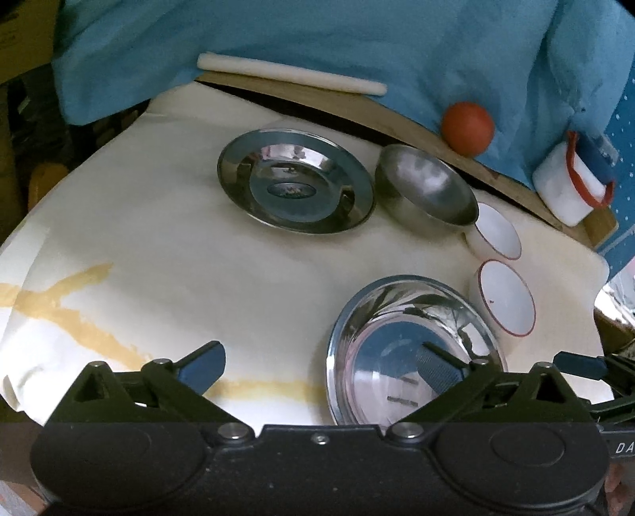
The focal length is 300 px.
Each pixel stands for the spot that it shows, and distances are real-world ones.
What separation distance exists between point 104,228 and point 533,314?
1.363 feet

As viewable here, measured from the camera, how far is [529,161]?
37.1cm

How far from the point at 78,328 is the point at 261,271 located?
0.15m

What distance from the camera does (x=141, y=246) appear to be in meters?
0.20

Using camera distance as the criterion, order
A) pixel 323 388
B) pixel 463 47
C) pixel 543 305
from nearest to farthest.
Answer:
pixel 323 388 → pixel 463 47 → pixel 543 305

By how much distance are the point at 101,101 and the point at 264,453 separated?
12.19 inches

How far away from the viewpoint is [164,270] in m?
0.20

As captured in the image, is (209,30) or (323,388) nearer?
(323,388)

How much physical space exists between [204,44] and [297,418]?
380mm

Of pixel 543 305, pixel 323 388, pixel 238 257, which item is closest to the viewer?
pixel 323 388

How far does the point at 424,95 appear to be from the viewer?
1.091 ft

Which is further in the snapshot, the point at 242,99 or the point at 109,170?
the point at 242,99

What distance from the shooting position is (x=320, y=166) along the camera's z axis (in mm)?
316

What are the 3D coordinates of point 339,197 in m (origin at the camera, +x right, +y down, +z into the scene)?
(0.017, -0.074, 0.300)

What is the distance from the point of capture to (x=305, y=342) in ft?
0.69

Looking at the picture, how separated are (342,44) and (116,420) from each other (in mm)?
398

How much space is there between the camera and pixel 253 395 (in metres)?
0.18

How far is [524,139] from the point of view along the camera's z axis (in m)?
0.35

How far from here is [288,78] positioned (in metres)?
0.29

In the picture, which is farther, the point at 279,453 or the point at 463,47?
the point at 463,47

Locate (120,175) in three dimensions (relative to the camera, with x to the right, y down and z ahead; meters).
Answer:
(-0.190, -0.088, 0.223)

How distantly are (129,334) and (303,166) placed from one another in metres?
0.24

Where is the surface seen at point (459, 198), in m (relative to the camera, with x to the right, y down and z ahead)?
(0.157, -0.081, 0.310)
